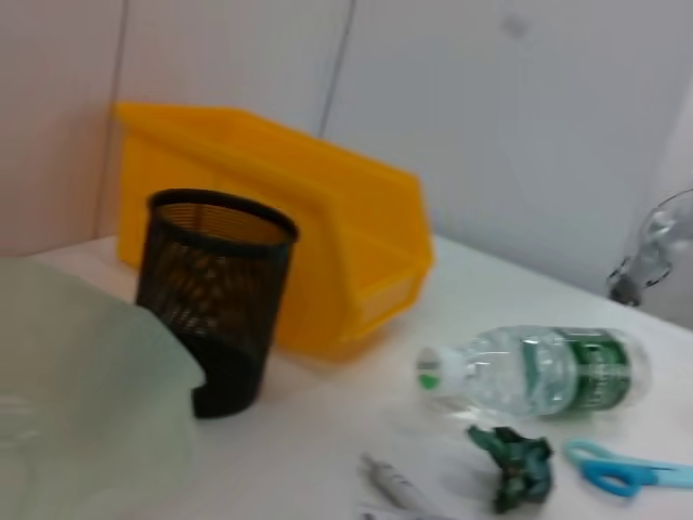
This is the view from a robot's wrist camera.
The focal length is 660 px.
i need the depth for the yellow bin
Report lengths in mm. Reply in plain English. Close to 528 millimetres.
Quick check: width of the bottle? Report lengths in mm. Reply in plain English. Close to 59 millimetres.
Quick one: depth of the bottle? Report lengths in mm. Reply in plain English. Close to 423 millimetres.
